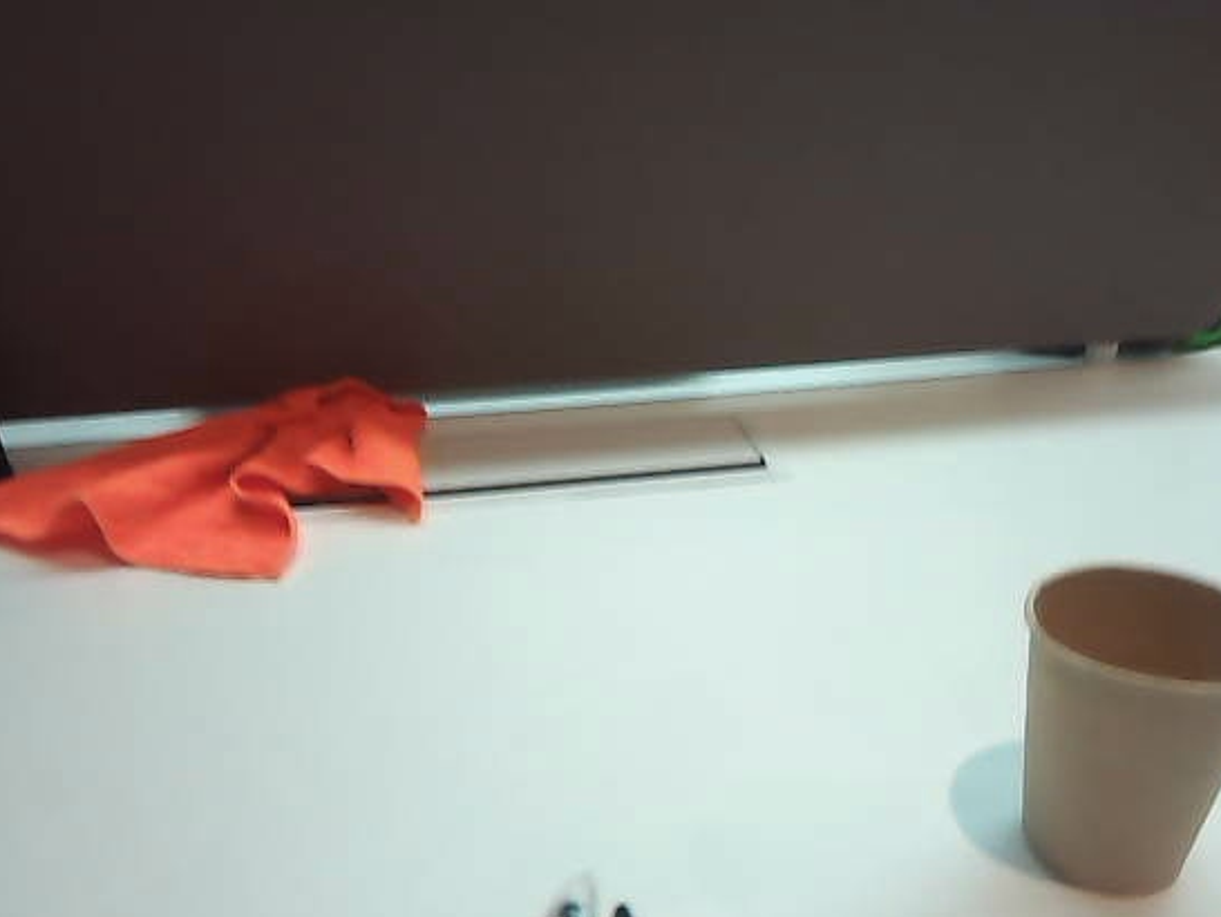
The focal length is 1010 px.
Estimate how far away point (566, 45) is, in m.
0.621
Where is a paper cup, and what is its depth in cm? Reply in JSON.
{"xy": [1146, 721], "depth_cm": 29.6}
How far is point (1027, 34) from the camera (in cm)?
67.6
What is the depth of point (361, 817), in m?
0.372
